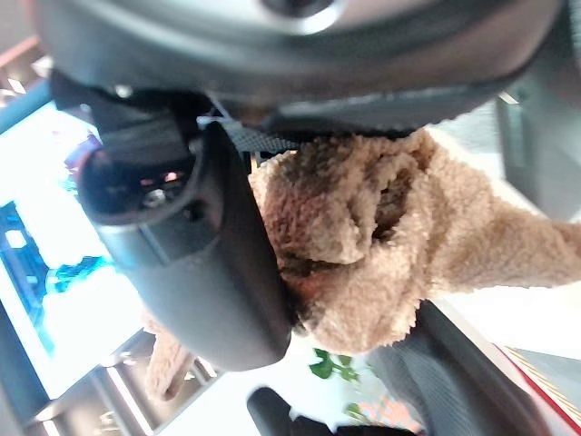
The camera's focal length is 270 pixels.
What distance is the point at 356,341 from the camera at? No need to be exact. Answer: Roughly 3 in.
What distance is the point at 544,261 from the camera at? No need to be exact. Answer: Roughly 4 in.
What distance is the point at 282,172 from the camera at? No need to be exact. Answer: Roughly 3 in.
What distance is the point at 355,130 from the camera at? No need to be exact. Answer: Roughly 3 in.
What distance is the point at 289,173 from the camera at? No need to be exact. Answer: Roughly 3 in.
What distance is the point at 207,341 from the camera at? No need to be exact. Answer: Roughly 3 in.
